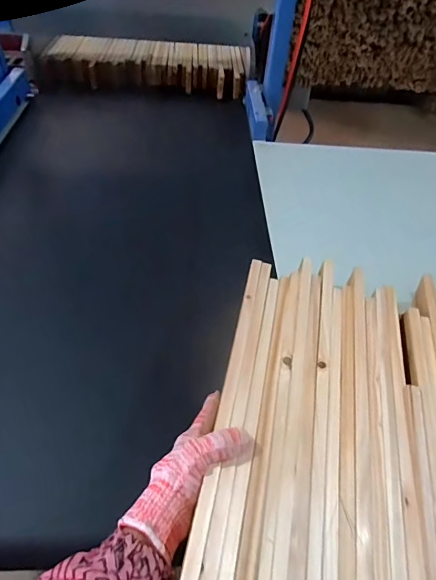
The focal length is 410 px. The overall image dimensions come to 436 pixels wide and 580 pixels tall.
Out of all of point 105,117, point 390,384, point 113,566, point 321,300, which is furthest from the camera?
point 105,117

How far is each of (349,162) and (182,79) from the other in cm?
54.5

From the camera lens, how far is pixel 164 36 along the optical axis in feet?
3.687

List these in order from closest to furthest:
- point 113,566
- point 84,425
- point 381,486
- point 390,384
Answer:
1. point 113,566
2. point 381,486
3. point 390,384
4. point 84,425

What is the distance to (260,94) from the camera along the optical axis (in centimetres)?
110.7

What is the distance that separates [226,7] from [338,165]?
480 mm

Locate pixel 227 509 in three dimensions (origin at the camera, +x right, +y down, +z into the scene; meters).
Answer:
(0.008, 0.198, 0.374)

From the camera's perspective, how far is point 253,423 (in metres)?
0.437

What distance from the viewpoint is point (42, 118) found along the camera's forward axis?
1017 millimetres

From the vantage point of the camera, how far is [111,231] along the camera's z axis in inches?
31.95

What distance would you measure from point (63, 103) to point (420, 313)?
1007mm

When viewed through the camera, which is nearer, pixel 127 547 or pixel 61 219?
pixel 127 547

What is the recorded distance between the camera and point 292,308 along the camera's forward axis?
563 millimetres

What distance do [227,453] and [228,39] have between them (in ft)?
3.443

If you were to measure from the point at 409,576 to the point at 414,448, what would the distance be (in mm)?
120

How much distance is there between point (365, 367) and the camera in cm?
50.6

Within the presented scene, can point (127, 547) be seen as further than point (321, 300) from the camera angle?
No

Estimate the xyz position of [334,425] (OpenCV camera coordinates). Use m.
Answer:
(0.128, 0.148, 0.453)

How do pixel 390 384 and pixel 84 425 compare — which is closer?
pixel 390 384

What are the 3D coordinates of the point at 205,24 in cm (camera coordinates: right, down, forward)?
(-3.3, -68.5, 107.0)

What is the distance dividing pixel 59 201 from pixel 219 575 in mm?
689

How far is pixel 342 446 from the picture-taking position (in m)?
0.438

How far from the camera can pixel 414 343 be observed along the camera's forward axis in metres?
0.538
